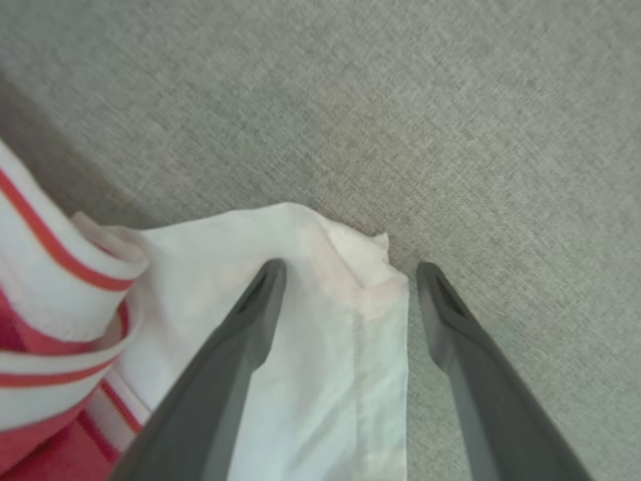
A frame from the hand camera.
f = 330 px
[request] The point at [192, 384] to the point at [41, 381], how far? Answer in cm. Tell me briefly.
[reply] Around 4.0 cm, point to point.
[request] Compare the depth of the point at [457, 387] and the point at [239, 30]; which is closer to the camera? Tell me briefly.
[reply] The point at [457, 387] is nearer.
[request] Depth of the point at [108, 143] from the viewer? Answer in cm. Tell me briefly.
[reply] 9.7 cm or so.
